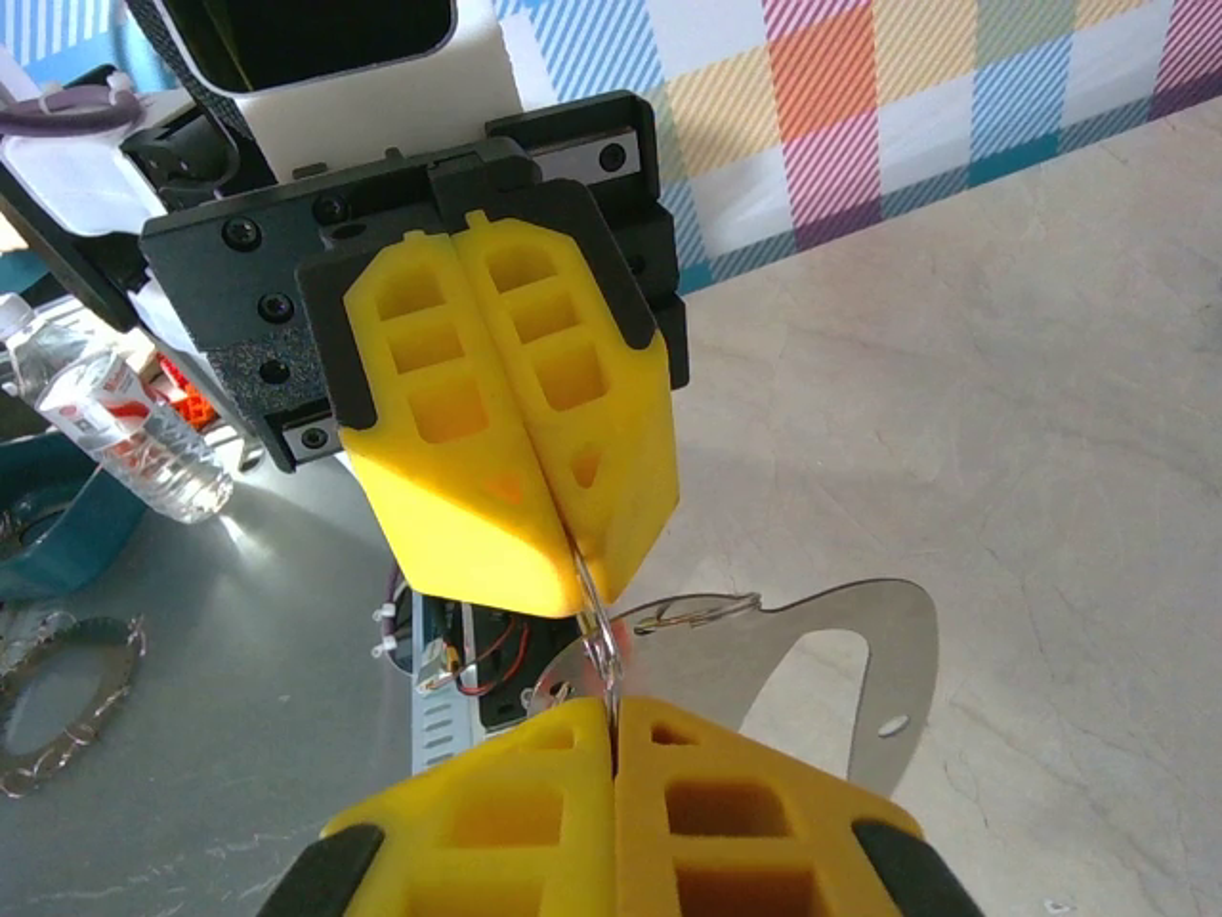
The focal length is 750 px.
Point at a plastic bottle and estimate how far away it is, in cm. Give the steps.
Pixel: (73, 381)
Opposite edges: (77, 442), (134, 374)
Size in pixels = sqrt((134 - 77)^2 + (442 - 374)^2) = 89 px
Actual size ≈ 7.0 cm
Depth = focal length * actual size / size in pixels = 750 * 7.0 / 89 = 59.0 cm
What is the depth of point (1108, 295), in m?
0.533
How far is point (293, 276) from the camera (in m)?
0.140
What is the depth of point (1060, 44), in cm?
64.7
